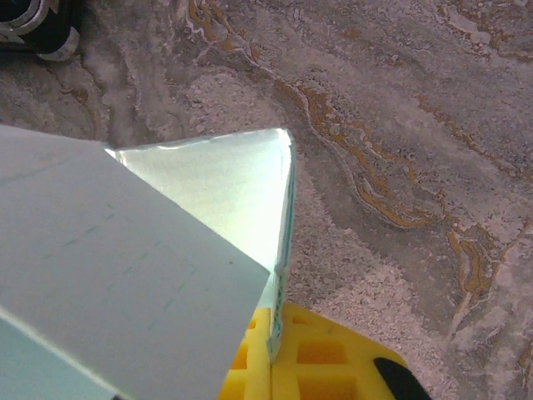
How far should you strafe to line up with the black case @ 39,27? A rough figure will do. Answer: 10 centimeters to the left
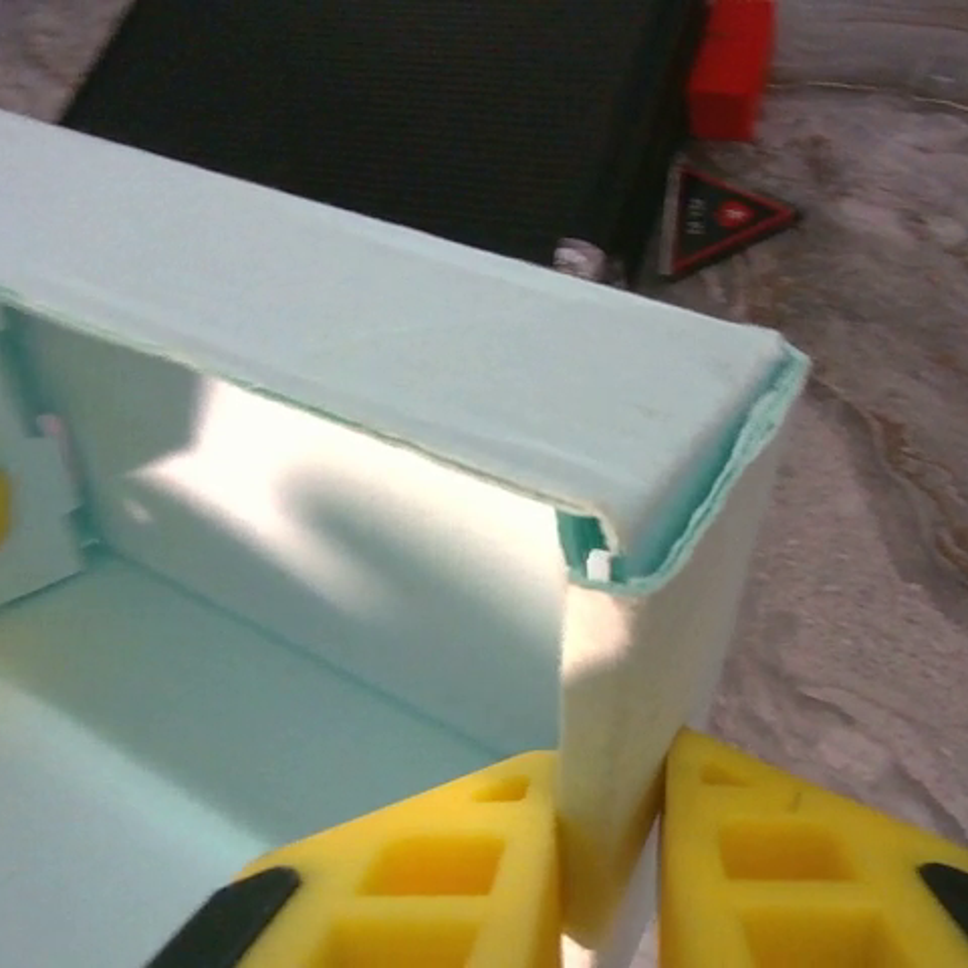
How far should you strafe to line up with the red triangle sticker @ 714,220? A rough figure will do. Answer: 5 centimeters to the right
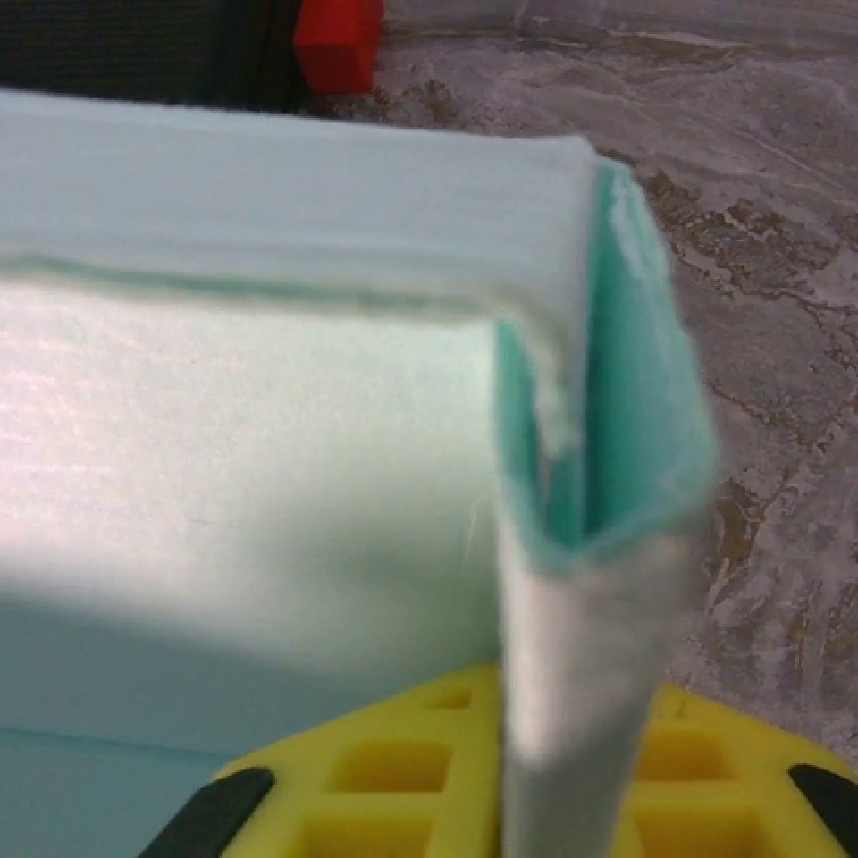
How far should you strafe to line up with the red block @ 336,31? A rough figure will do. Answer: 9 centimeters to the left
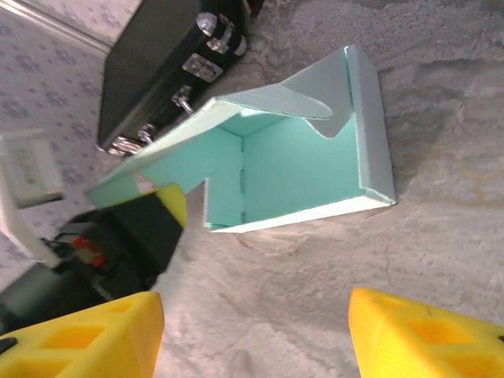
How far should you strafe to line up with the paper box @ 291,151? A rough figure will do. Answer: 3 centimeters to the right
